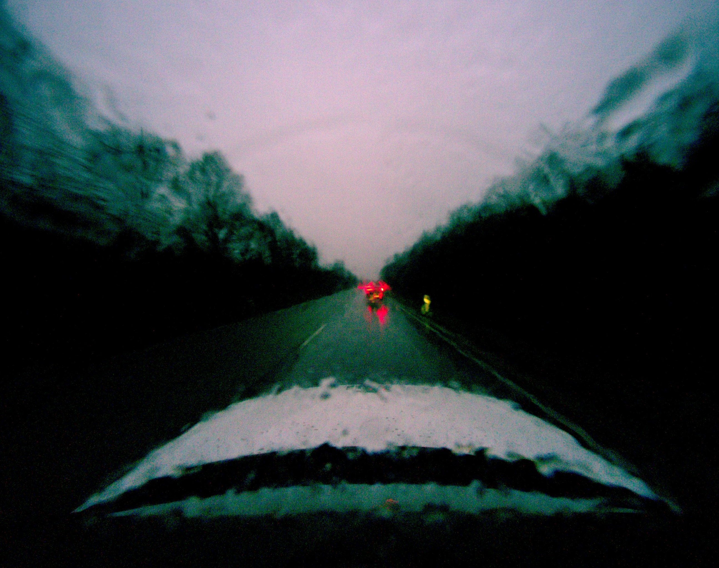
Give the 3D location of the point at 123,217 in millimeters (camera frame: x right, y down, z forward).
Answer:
(-14744, -3908, 16431)

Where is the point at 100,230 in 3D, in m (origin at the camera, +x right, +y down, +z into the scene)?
(-10.62, -2.07, 10.81)

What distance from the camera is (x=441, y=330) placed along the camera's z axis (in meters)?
9.03

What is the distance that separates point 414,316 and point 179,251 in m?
13.0

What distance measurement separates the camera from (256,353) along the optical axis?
6.05 m

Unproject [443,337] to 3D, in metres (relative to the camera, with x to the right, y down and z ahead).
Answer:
(2.23, 1.53, 7.58)

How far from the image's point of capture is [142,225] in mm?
15786

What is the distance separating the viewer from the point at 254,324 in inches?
412

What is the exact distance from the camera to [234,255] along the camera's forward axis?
21.4m

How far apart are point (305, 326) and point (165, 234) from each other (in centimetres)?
1133

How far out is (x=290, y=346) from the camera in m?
6.66

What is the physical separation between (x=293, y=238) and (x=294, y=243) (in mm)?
661

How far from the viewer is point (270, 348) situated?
21.5 feet

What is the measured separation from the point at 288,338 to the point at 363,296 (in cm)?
1574

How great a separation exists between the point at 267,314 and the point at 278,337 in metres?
7.28

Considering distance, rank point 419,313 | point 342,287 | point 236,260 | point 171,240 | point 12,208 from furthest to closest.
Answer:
point 342,287
point 236,260
point 171,240
point 419,313
point 12,208

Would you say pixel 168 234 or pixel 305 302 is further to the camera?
pixel 305 302

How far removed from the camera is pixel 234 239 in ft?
74.0

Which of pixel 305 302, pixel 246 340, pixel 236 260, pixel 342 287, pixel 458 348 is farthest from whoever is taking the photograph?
pixel 342 287

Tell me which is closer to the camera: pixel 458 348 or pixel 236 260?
pixel 458 348

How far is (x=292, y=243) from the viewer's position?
40.2m

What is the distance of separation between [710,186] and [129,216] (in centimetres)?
2781
